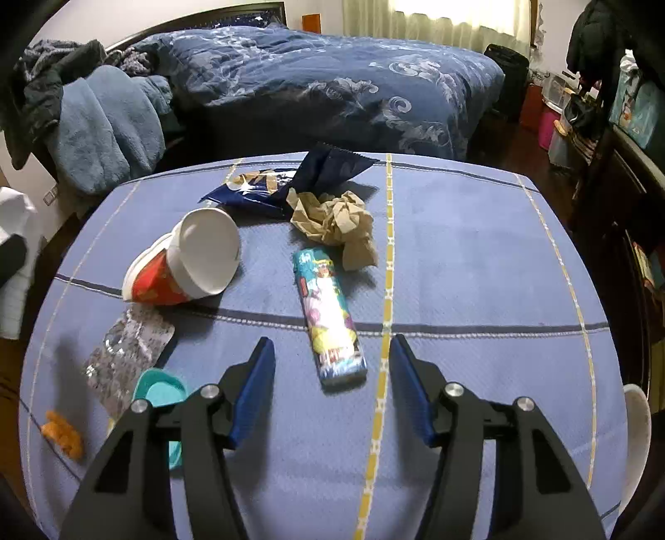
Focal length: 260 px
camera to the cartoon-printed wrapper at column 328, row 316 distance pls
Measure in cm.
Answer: 12.8 centimetres from the camera.
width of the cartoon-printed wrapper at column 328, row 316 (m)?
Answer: I'd put it at 0.023 metres.
